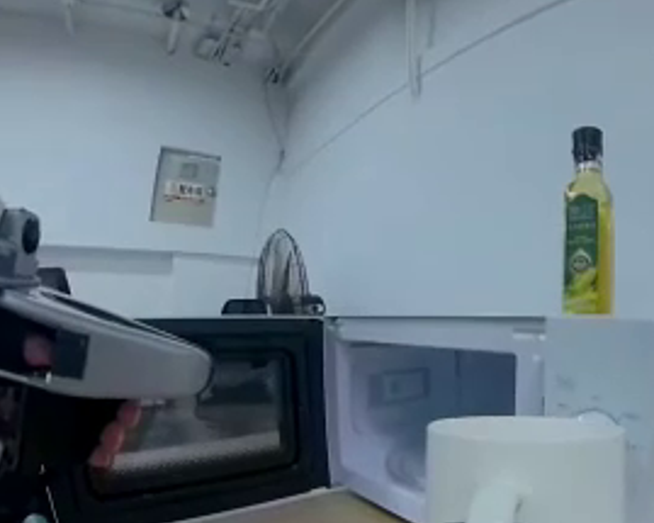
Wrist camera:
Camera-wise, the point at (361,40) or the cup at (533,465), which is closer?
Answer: The cup at (533,465).
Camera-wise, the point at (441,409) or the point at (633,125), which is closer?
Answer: The point at (441,409).
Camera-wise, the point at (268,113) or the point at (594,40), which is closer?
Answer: The point at (594,40).
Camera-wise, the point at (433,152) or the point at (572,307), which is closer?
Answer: The point at (572,307).
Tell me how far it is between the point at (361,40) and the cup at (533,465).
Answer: Approximately 102.2 inches.
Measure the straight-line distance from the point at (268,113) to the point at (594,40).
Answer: It comes to 102.8 inches.
